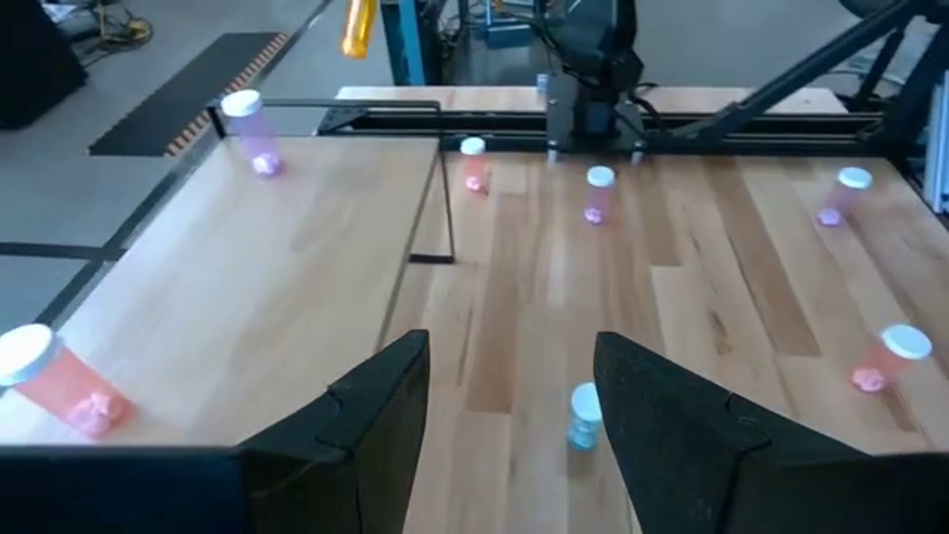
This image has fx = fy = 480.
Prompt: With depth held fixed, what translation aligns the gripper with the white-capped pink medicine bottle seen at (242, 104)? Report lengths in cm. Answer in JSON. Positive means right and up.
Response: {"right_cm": -18.1, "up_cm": 5.1}

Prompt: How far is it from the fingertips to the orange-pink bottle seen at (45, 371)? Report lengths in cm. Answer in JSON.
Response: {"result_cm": 22.0}

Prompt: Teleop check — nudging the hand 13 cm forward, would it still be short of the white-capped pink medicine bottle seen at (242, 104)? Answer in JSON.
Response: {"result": true}

